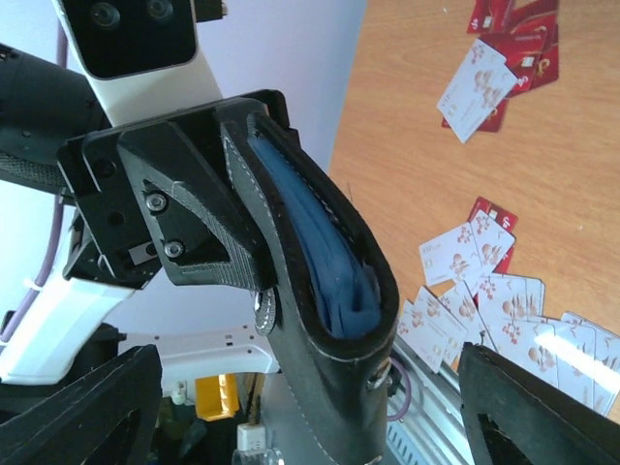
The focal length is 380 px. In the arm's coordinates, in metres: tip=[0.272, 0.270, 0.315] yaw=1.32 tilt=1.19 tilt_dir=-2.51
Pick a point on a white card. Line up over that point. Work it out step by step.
White card: pixel (449, 256)
Going straight down, the gripper lands at: (309, 364)
Error right in the image: about -0.234 m (as if seen from straight overhead; perspective puts the point's pixel right of the landing spot)
Error up in the image: about 0.068 m
Image right, in the arm's axes = (cos(yaw), sin(yaw)) = (cos(1.32), sin(1.32)) = (0.248, 0.969)
Image up, in the arm's axes = (-sin(yaw), cos(yaw)) = (-0.969, 0.248)
Move = error right * image right + error up * image up = -0.234 * (0.248, 0.969) + 0.068 * (-0.969, 0.248) = (-0.124, -0.210) m
Target = tip + move = (0.272, 0.270) + (-0.124, -0.210) = (0.148, 0.060) m
Length of the move = sqrt((-0.124)^2 + (-0.210)^2) = 0.244 m
Lined up before moving (within 0.02 m)? 0.244 >= 0.02, so no
